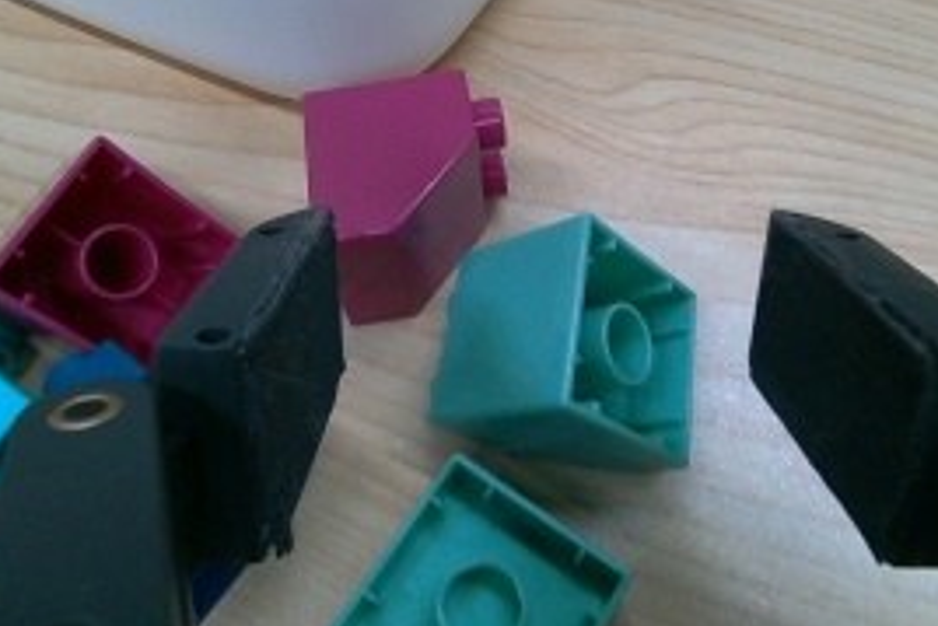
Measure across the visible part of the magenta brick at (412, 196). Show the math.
True span: about 4.0 cm
Opposite edges: (394, 83), (430, 300)
Apparent span = sqrt((430 - 394)^2 + (300 - 83)^2) = 220 px
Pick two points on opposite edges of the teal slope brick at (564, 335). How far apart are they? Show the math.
True span: about 4.2 cm
Opposite edges: (450, 313), (691, 360)
Apparent span = sqrt((691 - 450)^2 + (360 - 313)^2) = 246 px
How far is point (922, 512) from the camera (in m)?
0.07
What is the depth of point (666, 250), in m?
0.15
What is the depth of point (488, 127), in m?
0.14
